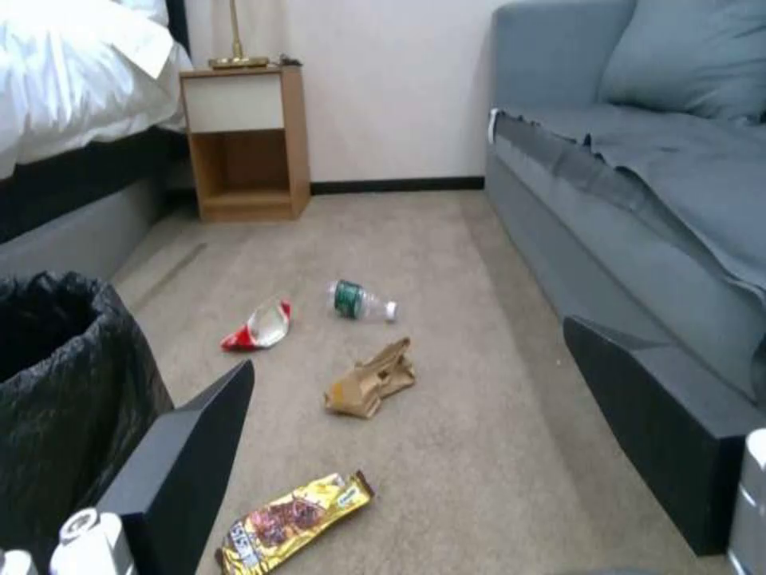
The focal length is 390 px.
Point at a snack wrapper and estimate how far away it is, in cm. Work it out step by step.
Position in the image: (291, 522)
Endpoints: (276, 500), (306, 545)
Size in pixels = √((306 − 276)² + (545 − 500)²) = 54 px
Actual size ≈ 6.7 cm
Distance = focal length × actual size / size in pixels = 390 × 6.7 / 54 = 48.4 cm
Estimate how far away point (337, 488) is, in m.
0.546
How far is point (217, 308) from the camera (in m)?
1.009
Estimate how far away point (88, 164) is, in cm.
106.7
